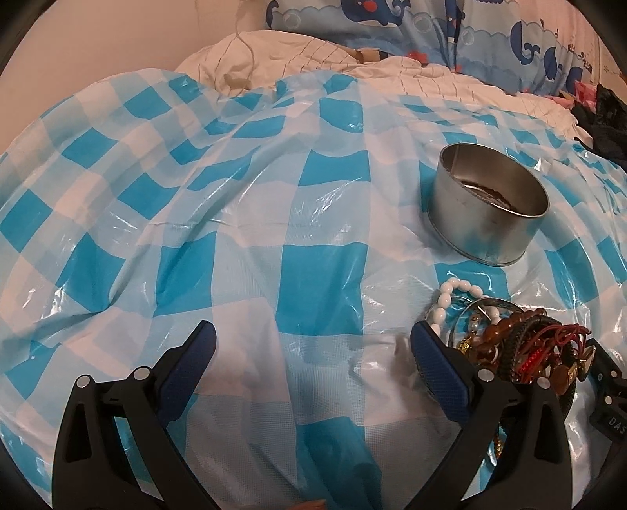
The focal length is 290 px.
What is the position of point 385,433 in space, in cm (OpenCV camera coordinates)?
(2.7, 6.4, 7.1)

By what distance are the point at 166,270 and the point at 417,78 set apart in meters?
0.63

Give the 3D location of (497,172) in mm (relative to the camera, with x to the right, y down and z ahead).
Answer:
(127, -59, 125)

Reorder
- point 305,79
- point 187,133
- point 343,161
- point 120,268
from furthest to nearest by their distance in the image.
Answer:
point 305,79 → point 187,133 → point 343,161 → point 120,268

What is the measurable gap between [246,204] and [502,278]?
156 millimetres

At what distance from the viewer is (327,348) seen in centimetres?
10.1

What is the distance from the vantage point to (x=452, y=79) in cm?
43.5

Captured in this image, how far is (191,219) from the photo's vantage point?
12.7cm

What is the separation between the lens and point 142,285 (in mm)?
119

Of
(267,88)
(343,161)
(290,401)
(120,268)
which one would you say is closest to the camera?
(290,401)

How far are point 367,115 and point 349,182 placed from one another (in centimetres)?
11.1

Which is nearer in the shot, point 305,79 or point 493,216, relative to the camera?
point 493,216

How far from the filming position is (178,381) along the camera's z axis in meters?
0.06

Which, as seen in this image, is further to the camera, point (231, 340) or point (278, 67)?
point (278, 67)

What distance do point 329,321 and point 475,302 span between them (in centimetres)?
6.8

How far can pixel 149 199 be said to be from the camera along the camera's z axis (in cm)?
16.6

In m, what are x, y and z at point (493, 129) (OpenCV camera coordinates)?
(0.234, -0.166, 0.221)

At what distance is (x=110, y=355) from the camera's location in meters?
0.09

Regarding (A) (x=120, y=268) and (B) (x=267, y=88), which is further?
(B) (x=267, y=88)

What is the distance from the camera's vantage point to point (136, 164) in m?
0.16

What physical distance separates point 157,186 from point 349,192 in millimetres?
164

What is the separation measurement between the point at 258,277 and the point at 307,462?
90 millimetres

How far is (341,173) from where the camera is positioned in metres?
0.15
